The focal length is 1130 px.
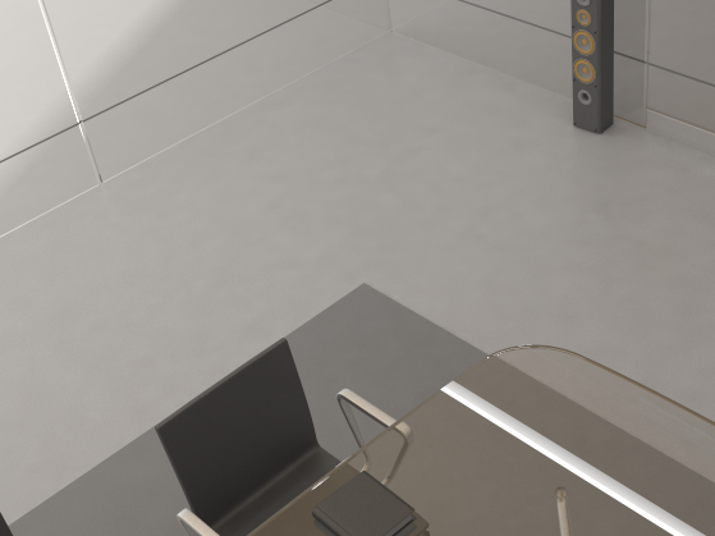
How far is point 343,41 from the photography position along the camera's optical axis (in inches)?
236

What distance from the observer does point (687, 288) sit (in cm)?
421

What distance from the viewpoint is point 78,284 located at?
474 cm

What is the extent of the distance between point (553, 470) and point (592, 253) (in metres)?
1.91

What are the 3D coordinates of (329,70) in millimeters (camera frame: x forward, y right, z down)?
(5930, -144, -1027)

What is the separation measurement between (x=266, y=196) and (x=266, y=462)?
83.8 inches

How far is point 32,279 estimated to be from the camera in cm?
481

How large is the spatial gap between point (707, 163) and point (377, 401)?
1.93 metres

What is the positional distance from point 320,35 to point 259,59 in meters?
0.40

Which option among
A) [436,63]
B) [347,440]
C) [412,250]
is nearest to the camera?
[347,440]

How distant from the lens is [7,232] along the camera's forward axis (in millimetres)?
5102

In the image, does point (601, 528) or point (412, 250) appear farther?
point (412, 250)

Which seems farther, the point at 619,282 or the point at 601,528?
the point at 619,282

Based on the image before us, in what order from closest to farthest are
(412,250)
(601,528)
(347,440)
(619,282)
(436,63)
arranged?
(601,528) → (347,440) → (619,282) → (412,250) → (436,63)

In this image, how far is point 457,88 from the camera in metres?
5.61

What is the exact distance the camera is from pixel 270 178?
519cm

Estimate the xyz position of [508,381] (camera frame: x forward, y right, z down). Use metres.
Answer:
(2.93, 0.39, 0.30)

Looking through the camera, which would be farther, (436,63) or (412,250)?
(436,63)

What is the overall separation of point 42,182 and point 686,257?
2.80 m

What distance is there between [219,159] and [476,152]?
3.97 ft

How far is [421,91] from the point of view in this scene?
18.5 ft

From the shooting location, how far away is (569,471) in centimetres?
266

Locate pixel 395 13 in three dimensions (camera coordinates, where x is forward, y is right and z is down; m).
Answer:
(6.08, 0.21, -1.37)
